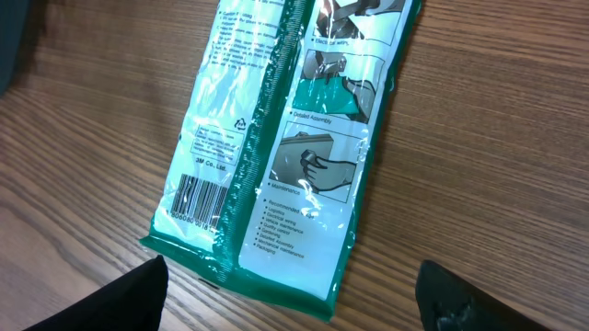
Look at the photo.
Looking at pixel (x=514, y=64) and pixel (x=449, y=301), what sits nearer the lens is pixel (x=449, y=301).
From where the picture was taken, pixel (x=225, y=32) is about 0.21 m away.
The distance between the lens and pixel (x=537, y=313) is 0.15 m.
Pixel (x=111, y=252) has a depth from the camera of 0.24 m.
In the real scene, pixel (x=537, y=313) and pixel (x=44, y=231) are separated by 0.36 m, point to point.
